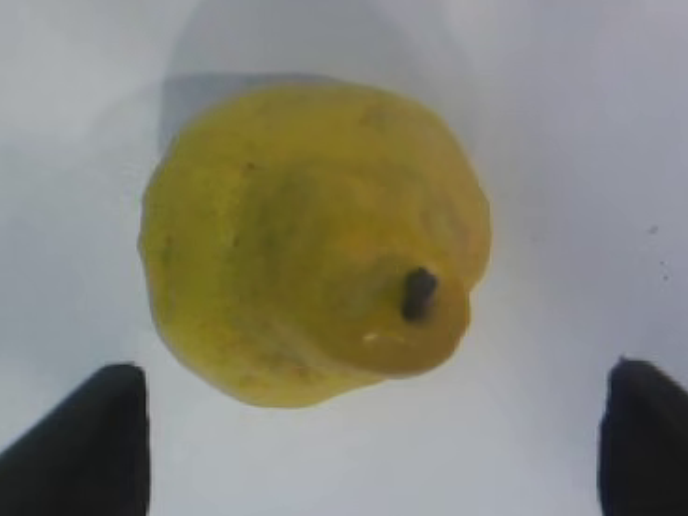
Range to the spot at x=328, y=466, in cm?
25.2 cm
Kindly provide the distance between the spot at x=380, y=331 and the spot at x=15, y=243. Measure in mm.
118 mm
